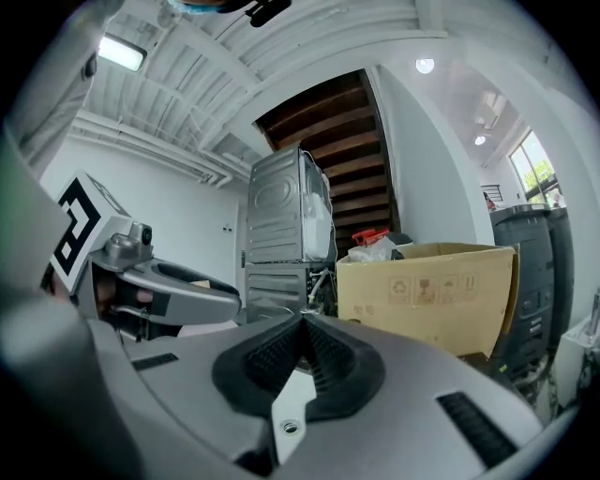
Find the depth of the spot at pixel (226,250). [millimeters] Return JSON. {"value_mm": 2345}
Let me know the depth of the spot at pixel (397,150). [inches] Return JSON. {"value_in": 48.7}
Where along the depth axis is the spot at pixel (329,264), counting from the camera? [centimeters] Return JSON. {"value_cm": 97.4}
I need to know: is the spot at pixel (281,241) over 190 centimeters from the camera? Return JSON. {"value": false}
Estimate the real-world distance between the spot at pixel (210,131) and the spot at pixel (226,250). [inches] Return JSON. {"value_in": 72.2}
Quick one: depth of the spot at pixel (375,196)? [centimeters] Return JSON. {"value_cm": 179.6}
